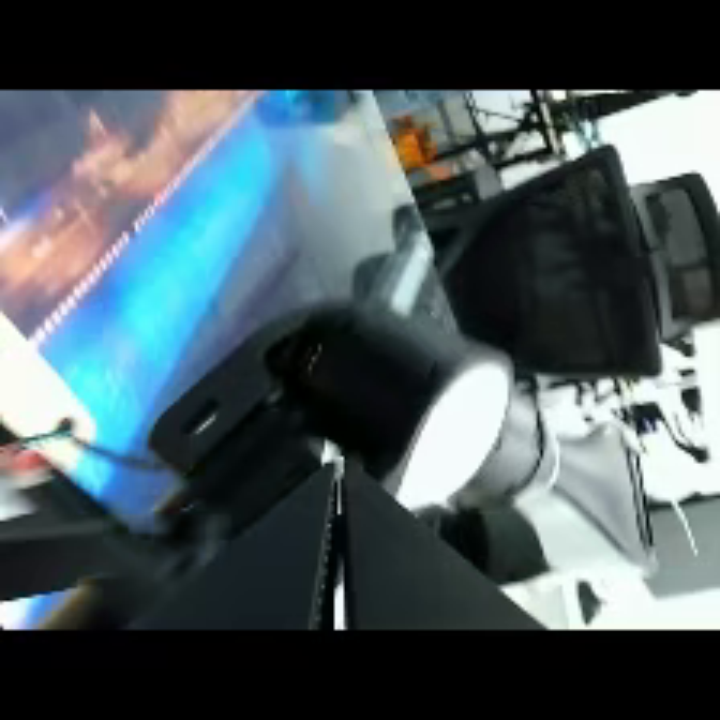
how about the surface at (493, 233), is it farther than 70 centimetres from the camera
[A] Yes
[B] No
A
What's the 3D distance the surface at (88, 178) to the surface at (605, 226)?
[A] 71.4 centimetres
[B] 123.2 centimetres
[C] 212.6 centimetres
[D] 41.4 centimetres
B
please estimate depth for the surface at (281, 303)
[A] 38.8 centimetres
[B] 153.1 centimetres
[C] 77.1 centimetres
C
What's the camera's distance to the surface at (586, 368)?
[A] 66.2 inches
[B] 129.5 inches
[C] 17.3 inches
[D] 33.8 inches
A
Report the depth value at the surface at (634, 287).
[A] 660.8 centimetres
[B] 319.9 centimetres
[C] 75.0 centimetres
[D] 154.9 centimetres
D
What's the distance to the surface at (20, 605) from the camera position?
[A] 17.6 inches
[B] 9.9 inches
A
